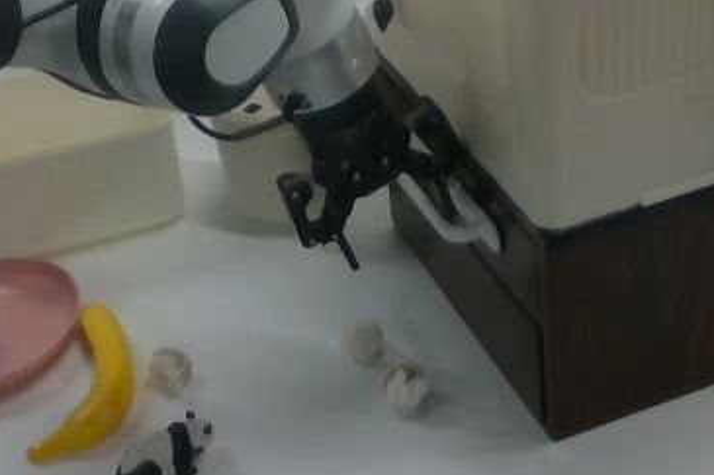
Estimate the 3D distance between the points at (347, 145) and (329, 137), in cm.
1.5
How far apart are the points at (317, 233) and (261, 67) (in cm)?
21.3
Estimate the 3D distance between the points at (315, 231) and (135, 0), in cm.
26.2
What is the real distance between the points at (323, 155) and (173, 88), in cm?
17.4
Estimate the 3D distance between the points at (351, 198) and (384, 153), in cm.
4.4
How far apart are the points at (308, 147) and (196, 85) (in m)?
0.167
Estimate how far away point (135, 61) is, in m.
0.757
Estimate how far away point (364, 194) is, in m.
0.938
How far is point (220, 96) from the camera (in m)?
0.765
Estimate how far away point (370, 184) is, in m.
0.935
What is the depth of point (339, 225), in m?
0.944
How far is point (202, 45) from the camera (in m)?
0.742
